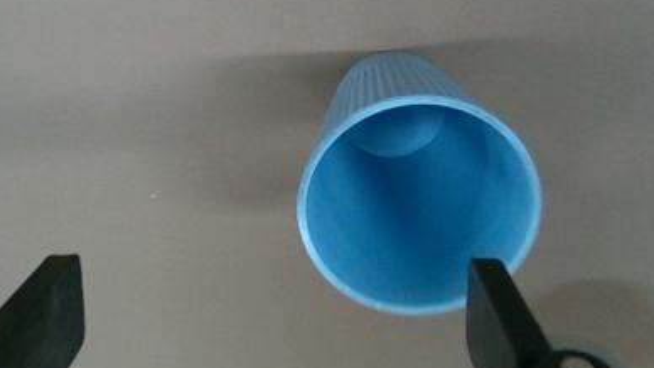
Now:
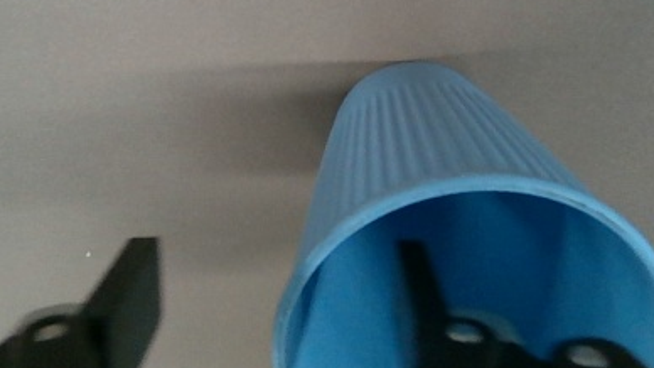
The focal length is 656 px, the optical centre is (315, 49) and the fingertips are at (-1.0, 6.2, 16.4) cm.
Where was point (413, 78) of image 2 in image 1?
[391, 59]
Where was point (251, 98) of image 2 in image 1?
[275, 78]
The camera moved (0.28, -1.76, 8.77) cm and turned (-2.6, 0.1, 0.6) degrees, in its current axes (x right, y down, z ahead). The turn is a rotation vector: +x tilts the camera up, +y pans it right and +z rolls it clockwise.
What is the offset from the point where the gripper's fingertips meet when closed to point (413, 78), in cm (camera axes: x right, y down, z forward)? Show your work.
Match in image 1: (391, 59)
Lens distortion: small
Without the rotation = (391, 59) rotated by (2.6, -0.1, -0.6) degrees = (390, 28)
Disparity in y = 28 − 78 = -50 px
Pixels from centre = 28 − 49 = -21 px
Depth = (focal length × move down − pixels from centre × move ahead) / disparity = (656 × (-1.76) − (-21) × 8.77) / (-50) = (-1154.56 − (-184.17)) / (-50) = -970.39 / (-50) = 19.4 cm
Right of the camera = (x − centre x) × depth / focal length = (413 − 315) × 19.4 / 656 = 2.9 cm
Down from the camera = (y − centre y) × depth / focal length = (78 − 49) × 19.4 / 656 = 0.9 cm
From the fingertips = (right, down, depth) − fingertips = (2.9, 0.9, 19.4) − (-1.0, 6.2, 16.4) = (3.9, -5.3, 3.0) cm
Between the fingers? no
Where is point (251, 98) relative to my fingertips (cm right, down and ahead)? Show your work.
Match in image 1: (275, 78)
Lens distortion: small
Without the rotation = (275, 78) rotated by (2.6, -0.1, -0.6) degrees = (274, 49)
Disparity in y = 49 − 98 = -49 px
Pixels from centre = 49 − 49 = 0 px
Depth = (focal length × move down − pixels from centre × move ahead) / disparity = (656 × (-1.76) − 0 × 8.77) / (-49) = (-1154.56 − 0) / (-49) = -1154.56 / (-49) = 23.6 cm
Right of the camera = (x − centre x) × depth / focal length = (251 − 315) × 23.6 / 656 = -2.3 cm
Down from the camera = (y − centre y) × depth / focal length = (98 − 49) × 23.6 / 656 = 1.8 cm
From the fingertips = (right, down, depth) − fingertips = (-2.3, 1.8, 23.6) − (-1.0, 6.2, 16.4) = (-1.3, -4.4, 7.2) cm
Between the fingers? no
